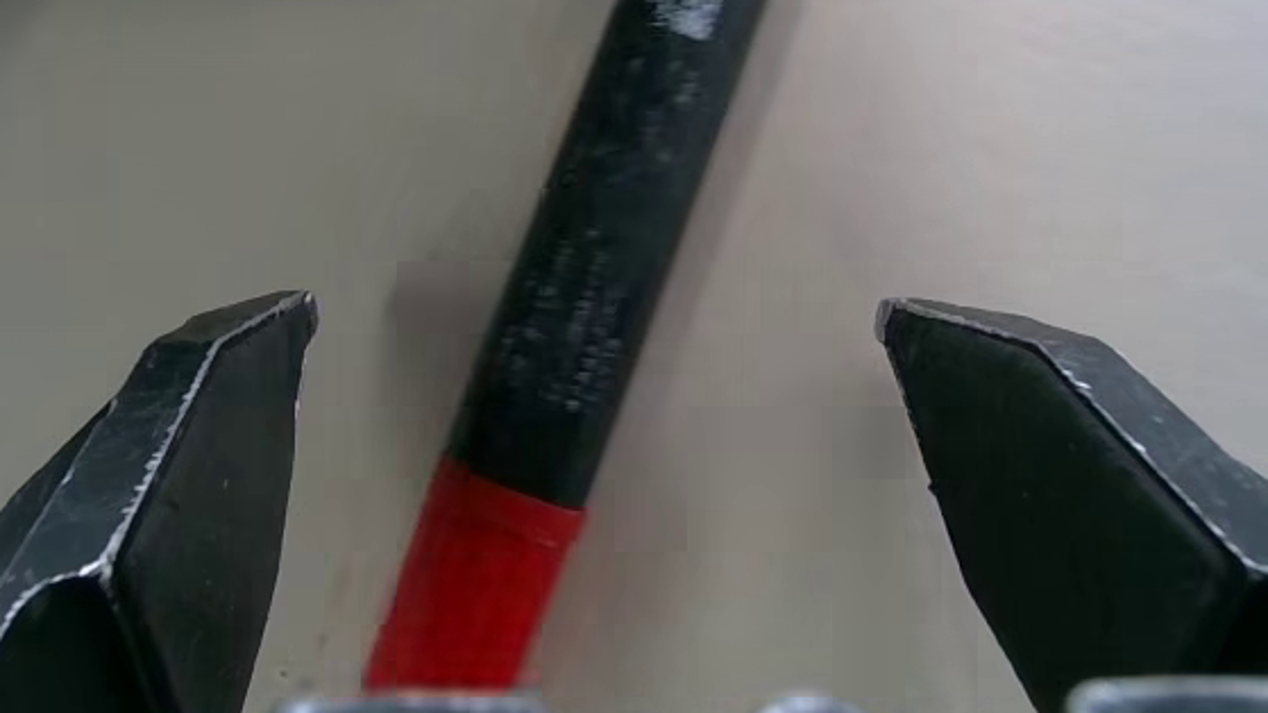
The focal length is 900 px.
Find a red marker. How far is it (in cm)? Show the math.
Location: (609, 205)
Opposite edges: (533, 217), (669, 267)
Size in the image = sqrt((669 - 533)^2 + (267 - 217)^2) = 145 px
Actual size ≈ 1.7 cm
Distance = focal length * actual size / size in the image = 900 * 1.7 / 145 = 10.6 cm
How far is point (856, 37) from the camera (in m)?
0.12
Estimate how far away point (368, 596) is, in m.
0.11
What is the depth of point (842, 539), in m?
0.10
